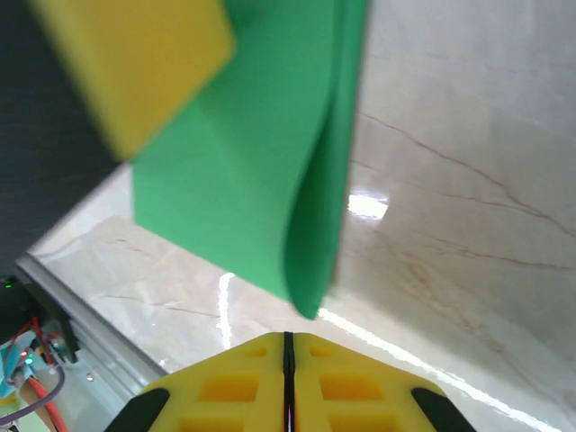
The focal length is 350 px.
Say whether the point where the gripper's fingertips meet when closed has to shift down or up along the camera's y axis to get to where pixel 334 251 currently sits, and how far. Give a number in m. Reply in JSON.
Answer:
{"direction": "up", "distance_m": 0.025}

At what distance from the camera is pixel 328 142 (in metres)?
0.09

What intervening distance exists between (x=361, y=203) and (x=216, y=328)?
0.345 feet

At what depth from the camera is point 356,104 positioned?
82 mm

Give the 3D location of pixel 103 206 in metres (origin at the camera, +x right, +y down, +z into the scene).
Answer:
(-0.098, -0.006, 0.193)

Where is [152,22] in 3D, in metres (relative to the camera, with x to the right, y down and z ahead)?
(-0.023, -0.034, 0.061)

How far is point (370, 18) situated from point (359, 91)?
1.5 cm

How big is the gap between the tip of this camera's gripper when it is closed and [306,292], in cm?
2.5

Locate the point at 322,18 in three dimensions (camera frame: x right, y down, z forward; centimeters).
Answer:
(0.9, -4.4, 7.8)

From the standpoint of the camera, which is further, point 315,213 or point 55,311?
point 55,311

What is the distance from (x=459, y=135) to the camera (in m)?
0.07

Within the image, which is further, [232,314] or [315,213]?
[232,314]

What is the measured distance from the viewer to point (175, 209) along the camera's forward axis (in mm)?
148

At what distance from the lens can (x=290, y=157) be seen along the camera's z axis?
0.10 m

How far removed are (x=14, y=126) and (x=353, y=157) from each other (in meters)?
0.07

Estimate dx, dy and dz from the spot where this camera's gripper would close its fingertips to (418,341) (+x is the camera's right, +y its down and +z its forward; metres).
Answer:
(0.035, -0.001, 0.004)

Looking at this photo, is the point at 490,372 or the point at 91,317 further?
the point at 91,317

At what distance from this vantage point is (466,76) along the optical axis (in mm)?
67

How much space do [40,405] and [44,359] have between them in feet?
0.17

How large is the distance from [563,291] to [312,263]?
0.201 ft

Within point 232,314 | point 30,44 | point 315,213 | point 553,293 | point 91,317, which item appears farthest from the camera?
point 91,317

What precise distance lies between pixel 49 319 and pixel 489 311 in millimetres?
409

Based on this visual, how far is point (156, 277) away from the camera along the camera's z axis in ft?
0.61

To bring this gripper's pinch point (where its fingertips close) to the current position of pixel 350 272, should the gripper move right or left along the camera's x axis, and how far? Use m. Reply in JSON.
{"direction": "right", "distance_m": 0.018}

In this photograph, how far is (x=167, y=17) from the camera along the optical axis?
0.209 feet

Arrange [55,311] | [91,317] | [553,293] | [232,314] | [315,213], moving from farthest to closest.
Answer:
[55,311], [91,317], [232,314], [315,213], [553,293]

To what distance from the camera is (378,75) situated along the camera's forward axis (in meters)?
0.08
